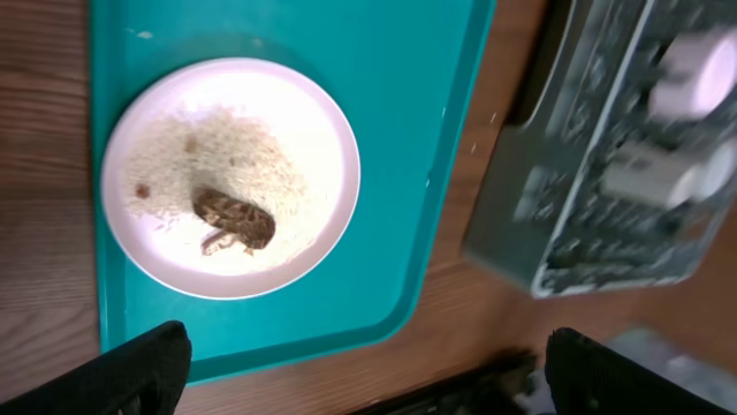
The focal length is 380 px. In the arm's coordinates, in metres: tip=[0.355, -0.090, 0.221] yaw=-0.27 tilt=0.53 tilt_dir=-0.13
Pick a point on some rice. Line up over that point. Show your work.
Rice: at (221, 151)
Going straight down, the gripper lands at: (219, 156)
Offset right in the picture ~ 0.002 m
Offset up in the picture ~ 0.003 m
Picture right, in the arm's axes = (cos(yaw), sin(yaw)) = (cos(-0.27), sin(-0.27)) = (0.964, -0.267)
Picture up, in the arm's axes = (-sin(yaw), cos(yaw)) = (0.267, 0.964)
Move = offset right * picture right + offset up * picture up = 0.002 * (0.964, -0.267) + 0.003 * (0.267, 0.964) = (0.003, 0.002) m
Target = tip + move = (0.355, -0.090) + (0.003, 0.002) = (0.358, -0.088) m
Distance to move = sqrt(0.003**2 + 0.002**2) = 0.004 m
Lined up to begin with (within 0.02 m)? 0.004 < 0.02, so yes
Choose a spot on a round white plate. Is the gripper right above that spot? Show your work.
Round white plate: at (238, 82)
Going straight down, the gripper lands at: (219, 156)
Offset right in the picture ~ 0.021 m
Offset up in the picture ~ 0.049 m
Picture right, in the arm's axes = (cos(yaw), sin(yaw)) = (cos(-0.27), sin(-0.27)) = (0.964, -0.267)
Picture up, in the arm's axes = (-sin(yaw), cos(yaw)) = (0.267, 0.964)
Move = offset right * picture right + offset up * picture up = 0.021 * (0.964, -0.267) + 0.049 * (0.267, 0.964) = (0.033, 0.042) m
Target = tip + move = (0.355, -0.090) + (0.033, 0.042) = (0.388, -0.048) m
Distance to move = sqrt(0.033**2 + 0.042**2) = 0.053 m
Lined up (within 0.02 m)? 0.053 >= 0.02, so no
